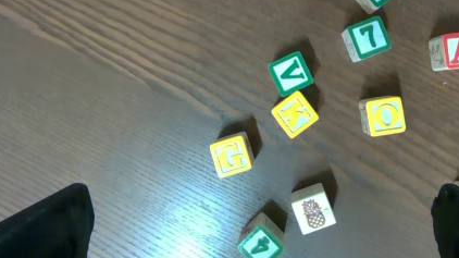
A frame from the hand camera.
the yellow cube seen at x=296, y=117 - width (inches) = 1.2
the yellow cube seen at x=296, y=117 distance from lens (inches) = 11.8
